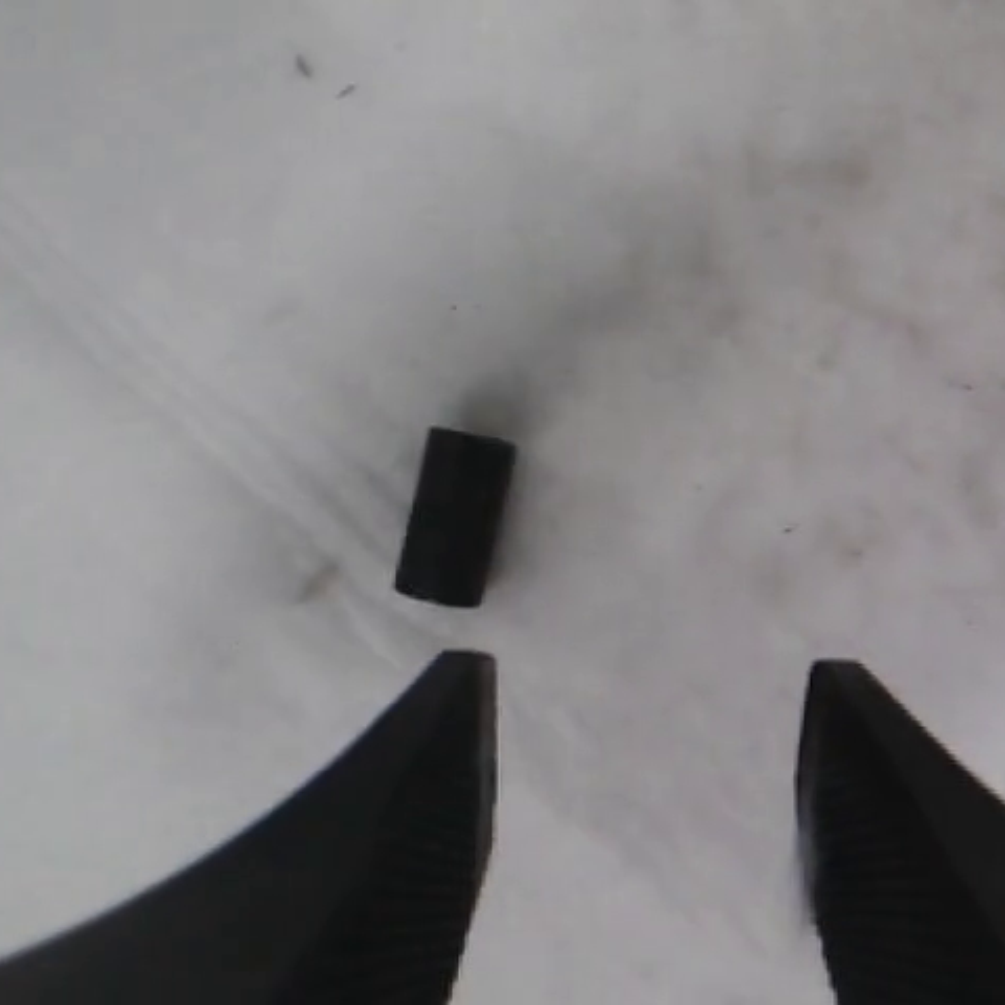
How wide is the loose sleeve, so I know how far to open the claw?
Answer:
Approximately 18 mm.
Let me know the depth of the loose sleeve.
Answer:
The depth is 196 mm.
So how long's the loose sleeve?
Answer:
I make the loose sleeve about 33 mm.
